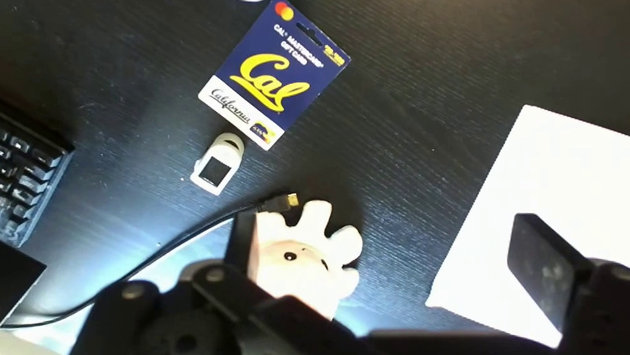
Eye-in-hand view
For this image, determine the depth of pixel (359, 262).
approximately 0.580 meters
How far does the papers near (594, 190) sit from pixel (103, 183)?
approximately 0.550 meters
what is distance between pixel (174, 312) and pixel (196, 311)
approximately 0.005 meters
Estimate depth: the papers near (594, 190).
approximately 0.514 meters
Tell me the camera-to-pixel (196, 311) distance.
approximately 0.110 meters
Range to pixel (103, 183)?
approximately 0.536 meters
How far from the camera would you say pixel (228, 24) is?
approximately 0.439 meters
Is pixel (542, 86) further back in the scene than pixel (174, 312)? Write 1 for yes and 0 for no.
1
